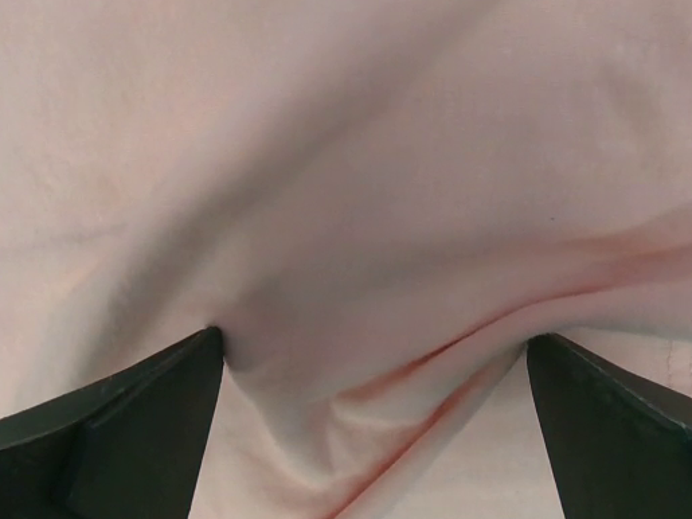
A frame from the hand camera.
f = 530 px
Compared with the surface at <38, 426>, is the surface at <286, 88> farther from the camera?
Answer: yes
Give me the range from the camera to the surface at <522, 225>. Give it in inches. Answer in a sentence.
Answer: I'd estimate 5.2 inches.
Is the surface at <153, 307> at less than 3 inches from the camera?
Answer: no
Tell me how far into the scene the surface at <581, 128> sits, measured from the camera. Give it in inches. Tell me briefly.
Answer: Around 4.9 inches.
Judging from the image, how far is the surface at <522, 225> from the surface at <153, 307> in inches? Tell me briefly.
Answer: Around 4.0 inches, point to point.
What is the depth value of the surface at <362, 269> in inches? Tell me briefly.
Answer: Estimated at 5.5 inches.
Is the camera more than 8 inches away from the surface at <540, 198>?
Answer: no
